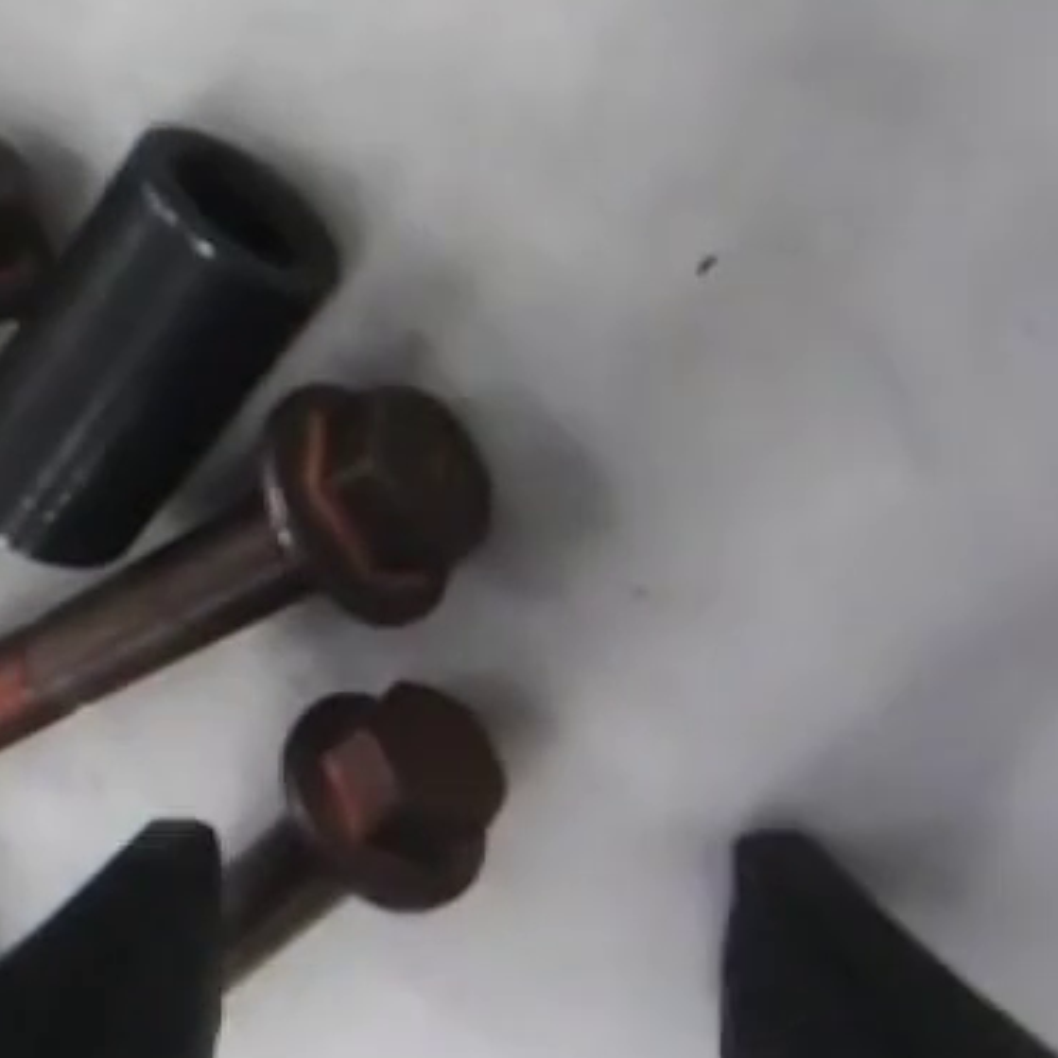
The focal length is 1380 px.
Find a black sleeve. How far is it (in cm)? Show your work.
Position in the image: (131, 341)
Edge pixels: (7, 540), (267, 169)
Size in the image = √((267 - 7)² + (540 - 169)²) = 453 px
Physical size ≈ 3.7 cm
Distance from the camera = focal length · physical size / size in the image = 1380 · 3.7 / 453 = 11.3 cm
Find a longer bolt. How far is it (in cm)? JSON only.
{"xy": [174, 608], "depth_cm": 11.9}
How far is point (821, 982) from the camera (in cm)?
9.5
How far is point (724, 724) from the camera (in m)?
0.12
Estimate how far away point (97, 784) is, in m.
0.14
